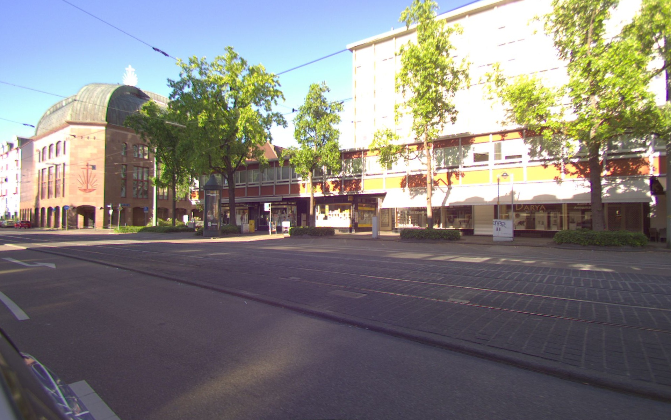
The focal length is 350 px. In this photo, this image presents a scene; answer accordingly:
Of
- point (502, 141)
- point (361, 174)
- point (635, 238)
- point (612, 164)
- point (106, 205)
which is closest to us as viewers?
point (635, 238)

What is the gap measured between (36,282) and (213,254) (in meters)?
6.01

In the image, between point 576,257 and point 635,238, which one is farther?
point 635,238

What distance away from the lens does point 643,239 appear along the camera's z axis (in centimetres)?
1749

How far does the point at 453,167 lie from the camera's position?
3247cm

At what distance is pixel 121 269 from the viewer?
971 centimetres

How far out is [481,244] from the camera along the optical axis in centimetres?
2139

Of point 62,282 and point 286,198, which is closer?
point 62,282

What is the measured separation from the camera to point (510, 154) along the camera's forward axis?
25638 millimetres

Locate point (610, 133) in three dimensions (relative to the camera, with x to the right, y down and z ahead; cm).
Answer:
(1375, -359, 1709)

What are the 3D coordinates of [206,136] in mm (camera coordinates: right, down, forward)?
(-10966, -6197, 30795)

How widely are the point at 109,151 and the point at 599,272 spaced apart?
63.8 metres

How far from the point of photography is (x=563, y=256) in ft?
50.6

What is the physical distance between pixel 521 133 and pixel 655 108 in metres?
9.34

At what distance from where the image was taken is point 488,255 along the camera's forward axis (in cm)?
1518

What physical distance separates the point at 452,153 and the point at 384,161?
220 inches

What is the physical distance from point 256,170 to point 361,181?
14.2 metres

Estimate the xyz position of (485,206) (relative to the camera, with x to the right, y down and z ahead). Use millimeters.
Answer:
(12637, -207, 28373)

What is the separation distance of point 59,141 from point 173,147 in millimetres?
32961

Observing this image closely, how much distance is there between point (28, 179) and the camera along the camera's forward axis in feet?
238

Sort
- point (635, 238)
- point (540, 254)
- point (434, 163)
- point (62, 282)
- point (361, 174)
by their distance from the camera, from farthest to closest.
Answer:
point (361, 174) → point (434, 163) → point (635, 238) → point (540, 254) → point (62, 282)

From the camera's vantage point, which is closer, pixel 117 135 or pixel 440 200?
pixel 440 200

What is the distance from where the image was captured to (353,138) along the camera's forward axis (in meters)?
72.5
